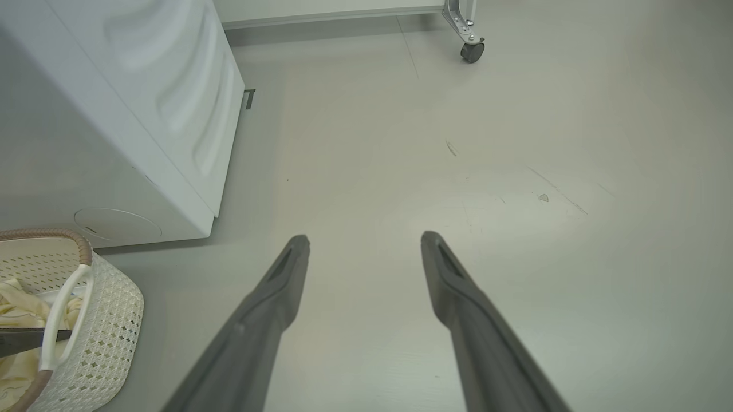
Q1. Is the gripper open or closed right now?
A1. The gripper is open, with a clear gap between its two fingers.

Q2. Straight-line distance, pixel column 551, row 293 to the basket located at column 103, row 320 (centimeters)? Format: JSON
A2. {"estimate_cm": 61.3}

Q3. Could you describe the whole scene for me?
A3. The view looks down at a smooth, pale grey floor with a few scuff marks, with two dark gripper fingers reaching in from the bottom. On the left are a large white appliance-like cabinet and a cream basket with pale yellow fabric inside. At the top, part of a white piece of furniture on a caster wheel is visible.

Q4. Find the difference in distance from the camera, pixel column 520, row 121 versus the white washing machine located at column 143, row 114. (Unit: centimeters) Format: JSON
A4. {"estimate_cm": 30.1}

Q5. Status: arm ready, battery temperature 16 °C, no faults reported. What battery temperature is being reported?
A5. The reported battery temperature is 16 °C.

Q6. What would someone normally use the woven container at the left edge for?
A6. It is normally used for holding and carrying laundry or other household items.

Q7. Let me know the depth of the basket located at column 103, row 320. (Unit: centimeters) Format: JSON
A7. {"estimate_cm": 33.7}

